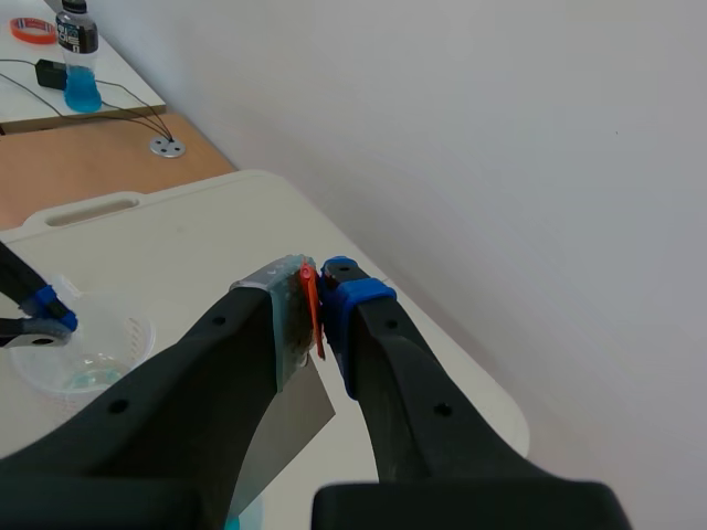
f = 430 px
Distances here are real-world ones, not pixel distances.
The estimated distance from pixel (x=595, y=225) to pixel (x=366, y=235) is 393 millimetres.
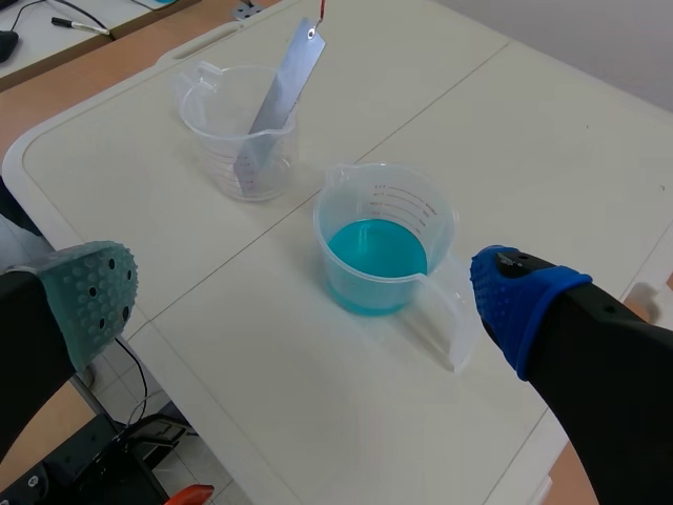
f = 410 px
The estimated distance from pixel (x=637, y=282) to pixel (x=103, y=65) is 960 millimetres.
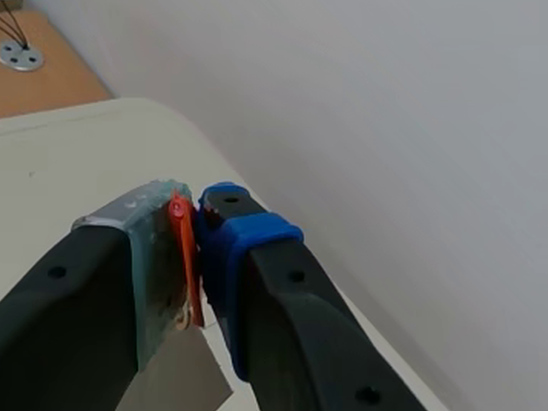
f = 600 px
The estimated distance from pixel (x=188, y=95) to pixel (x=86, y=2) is 268 millimetres.
